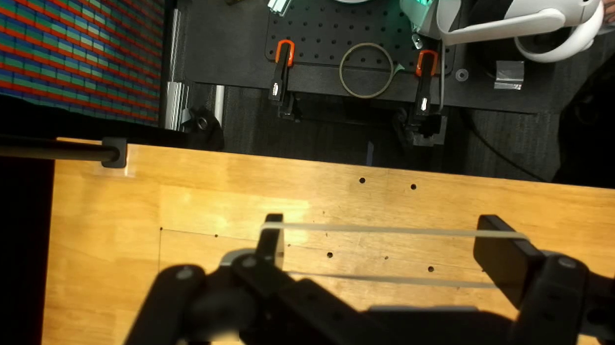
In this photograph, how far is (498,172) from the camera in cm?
131.9

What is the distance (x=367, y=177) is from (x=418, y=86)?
15.9 cm

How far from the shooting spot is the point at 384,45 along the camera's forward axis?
1.885 feet

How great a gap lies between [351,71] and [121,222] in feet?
1.579

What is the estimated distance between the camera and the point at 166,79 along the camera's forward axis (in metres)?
1.488

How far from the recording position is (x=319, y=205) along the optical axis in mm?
584

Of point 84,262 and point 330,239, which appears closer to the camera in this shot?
point 330,239

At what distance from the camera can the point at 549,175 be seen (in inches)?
50.76

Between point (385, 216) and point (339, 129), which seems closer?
point (385, 216)

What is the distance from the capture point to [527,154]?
1302mm

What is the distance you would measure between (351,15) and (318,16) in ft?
0.178

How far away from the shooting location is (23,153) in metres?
0.474

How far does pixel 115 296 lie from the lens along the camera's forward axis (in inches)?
25.83

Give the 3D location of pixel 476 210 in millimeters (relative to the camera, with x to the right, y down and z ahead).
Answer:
(254, 57, 539)

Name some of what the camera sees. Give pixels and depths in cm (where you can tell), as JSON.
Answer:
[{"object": "pale elastic", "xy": [379, 230]}, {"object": "dark bench", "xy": [232, 51], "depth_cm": 63.7}, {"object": "wooden table", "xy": [99, 209], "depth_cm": 65.8}]

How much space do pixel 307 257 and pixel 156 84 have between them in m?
1.130

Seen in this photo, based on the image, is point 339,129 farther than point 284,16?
Yes

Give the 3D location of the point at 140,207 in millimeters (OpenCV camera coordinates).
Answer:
(-294, 62, 643)
